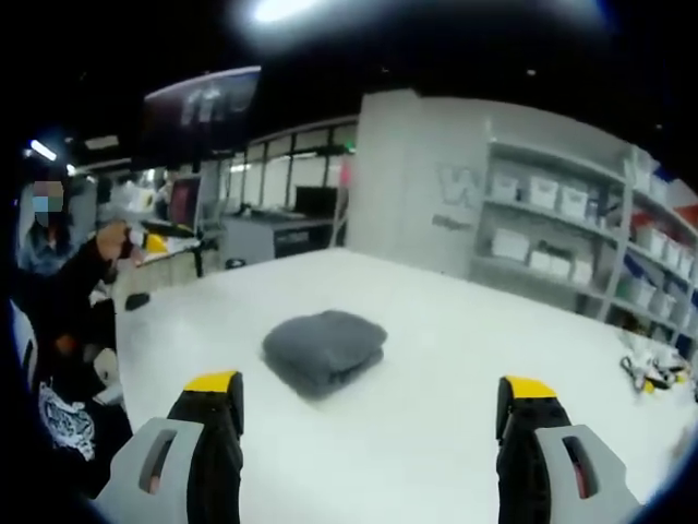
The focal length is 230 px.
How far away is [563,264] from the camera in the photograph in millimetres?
1659

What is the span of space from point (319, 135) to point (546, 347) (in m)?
4.50

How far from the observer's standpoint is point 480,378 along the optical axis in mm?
394

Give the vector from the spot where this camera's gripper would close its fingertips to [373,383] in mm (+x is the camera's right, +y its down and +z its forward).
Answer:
(4, 140, 249)

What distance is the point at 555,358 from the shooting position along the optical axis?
43.8 cm

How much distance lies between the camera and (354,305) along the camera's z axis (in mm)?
669

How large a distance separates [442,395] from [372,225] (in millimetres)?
2664

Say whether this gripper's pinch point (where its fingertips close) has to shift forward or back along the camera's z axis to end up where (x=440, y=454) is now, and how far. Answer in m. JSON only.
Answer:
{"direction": "forward", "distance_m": 0.108}

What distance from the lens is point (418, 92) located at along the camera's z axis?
2253 millimetres

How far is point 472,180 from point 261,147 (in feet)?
15.44

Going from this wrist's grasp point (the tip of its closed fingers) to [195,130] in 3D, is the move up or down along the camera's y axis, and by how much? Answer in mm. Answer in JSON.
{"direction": "up", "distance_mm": 548}

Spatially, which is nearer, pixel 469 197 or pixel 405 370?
pixel 405 370

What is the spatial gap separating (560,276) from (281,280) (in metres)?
2.38

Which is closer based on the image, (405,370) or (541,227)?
(405,370)

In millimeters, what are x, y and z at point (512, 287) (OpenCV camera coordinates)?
(1681, 163, 2263)

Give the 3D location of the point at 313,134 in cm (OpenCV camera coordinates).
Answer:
(-99.0, -265.6, 377.8)

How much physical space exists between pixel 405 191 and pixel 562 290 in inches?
89.85

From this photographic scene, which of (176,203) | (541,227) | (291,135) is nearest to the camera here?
(176,203)

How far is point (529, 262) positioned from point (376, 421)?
2.28 m

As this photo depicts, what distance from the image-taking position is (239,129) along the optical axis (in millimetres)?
558

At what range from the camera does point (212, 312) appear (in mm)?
504

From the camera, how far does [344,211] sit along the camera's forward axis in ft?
9.60

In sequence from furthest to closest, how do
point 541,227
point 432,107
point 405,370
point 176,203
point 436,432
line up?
point 432,107 > point 541,227 > point 176,203 > point 405,370 > point 436,432

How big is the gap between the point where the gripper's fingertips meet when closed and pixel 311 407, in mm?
254

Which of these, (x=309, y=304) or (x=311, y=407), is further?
(x=309, y=304)

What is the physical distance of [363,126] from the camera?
102.40 inches

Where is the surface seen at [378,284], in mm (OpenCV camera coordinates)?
(51, 41, 851)
